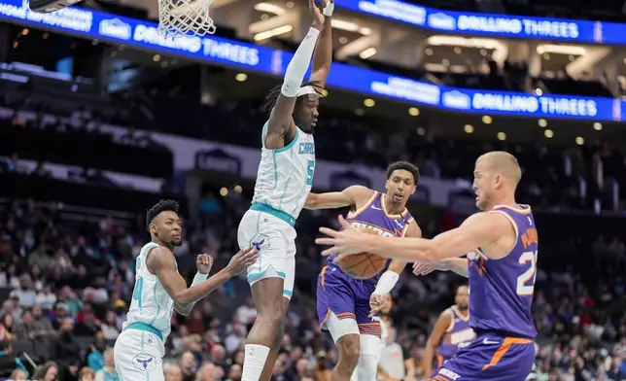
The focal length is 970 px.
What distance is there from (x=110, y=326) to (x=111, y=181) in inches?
311

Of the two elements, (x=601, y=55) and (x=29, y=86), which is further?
(x=601, y=55)

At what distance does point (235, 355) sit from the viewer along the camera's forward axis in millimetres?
16531

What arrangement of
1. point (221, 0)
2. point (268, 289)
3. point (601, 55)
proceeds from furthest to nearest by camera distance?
1. point (601, 55)
2. point (221, 0)
3. point (268, 289)

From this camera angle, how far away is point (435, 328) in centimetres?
1240

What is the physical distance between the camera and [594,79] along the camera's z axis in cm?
3709

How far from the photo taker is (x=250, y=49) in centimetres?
2762

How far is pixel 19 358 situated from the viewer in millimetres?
14086

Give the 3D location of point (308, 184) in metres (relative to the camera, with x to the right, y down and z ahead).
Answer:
(-0.04, -0.05, 8.34)

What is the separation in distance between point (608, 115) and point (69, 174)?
18991 mm

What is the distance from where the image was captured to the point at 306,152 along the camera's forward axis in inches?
325

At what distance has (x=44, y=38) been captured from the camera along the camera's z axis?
30.3 meters

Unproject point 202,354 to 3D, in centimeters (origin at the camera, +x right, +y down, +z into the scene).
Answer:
(-188, 279, 1659)

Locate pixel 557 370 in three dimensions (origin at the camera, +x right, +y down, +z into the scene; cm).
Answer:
(536, 396, 2134)

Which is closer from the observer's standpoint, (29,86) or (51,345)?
(51,345)

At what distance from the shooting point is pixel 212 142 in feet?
94.6

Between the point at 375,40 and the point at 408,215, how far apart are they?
27.7 m

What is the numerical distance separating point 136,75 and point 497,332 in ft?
88.2

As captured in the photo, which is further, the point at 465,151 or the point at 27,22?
the point at 465,151

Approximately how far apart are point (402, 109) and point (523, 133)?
614 cm

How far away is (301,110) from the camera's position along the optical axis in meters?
8.38

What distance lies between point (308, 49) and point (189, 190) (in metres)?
20.6

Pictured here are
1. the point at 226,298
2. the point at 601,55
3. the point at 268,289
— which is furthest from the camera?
the point at 601,55
